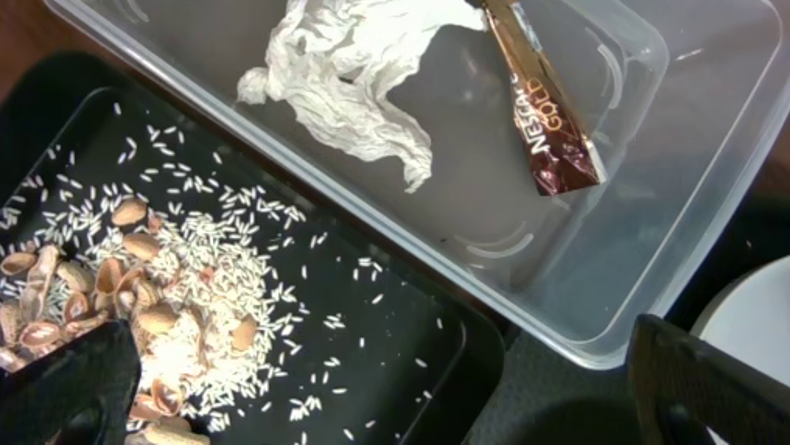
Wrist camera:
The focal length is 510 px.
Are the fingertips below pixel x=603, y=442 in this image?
no
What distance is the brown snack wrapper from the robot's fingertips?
20.4 cm
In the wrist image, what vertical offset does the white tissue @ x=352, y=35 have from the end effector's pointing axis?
2.1 cm up
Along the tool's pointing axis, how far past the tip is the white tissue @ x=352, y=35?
17.9 cm
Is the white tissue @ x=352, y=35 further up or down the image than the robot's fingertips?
up
